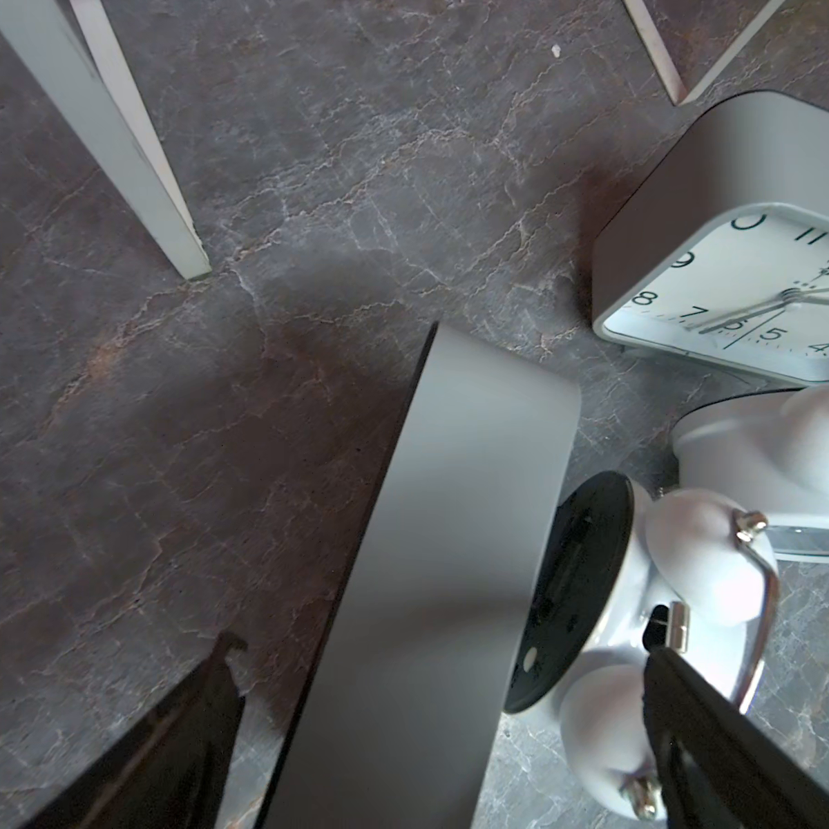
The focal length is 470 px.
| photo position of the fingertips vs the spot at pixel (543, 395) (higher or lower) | lower |
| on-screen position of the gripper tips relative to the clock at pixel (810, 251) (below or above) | below |
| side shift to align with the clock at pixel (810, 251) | right: 14 cm |
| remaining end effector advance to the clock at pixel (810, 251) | 12 cm |
